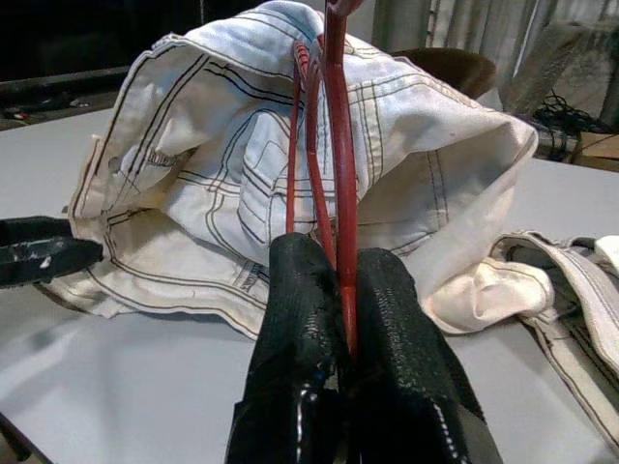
[request] From the camera, how far is point [346, 129], in metres?
[reply] 0.081 metres
[request] From the camera, how far is point [477, 130], in metres?
[reply] 0.212 metres
[request] From the camera, how far is point [466, 217], in metres?
[reply] 0.262 metres
[request] From the camera, how far is point [27, 384], in metres?
[reply] 0.239 metres
[request] From the camera, how far is point [165, 137], in metres?
[reply] 0.271 metres
[request] From the camera, how far is point [413, 100], in metres?
[reply] 0.201 metres
